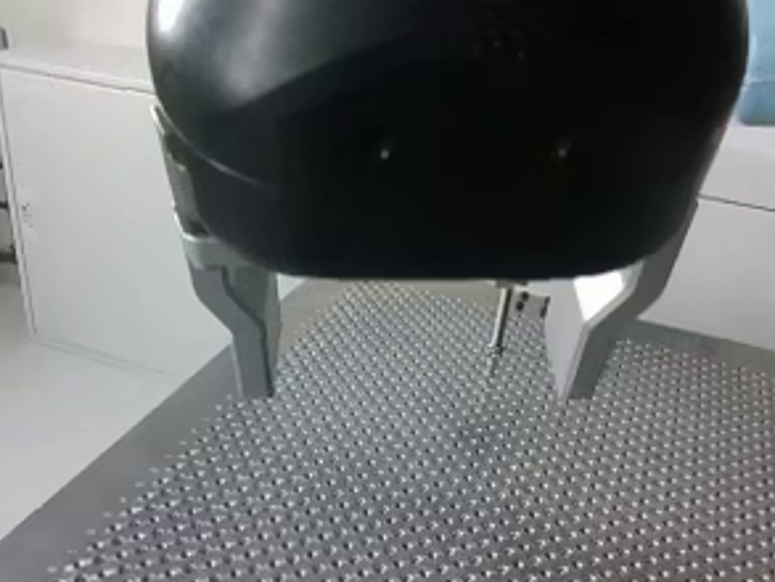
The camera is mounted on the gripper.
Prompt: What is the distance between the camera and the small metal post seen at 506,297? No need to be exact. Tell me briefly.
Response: From the lens, the small metal post seen at 506,297 is about 848 millimetres away.

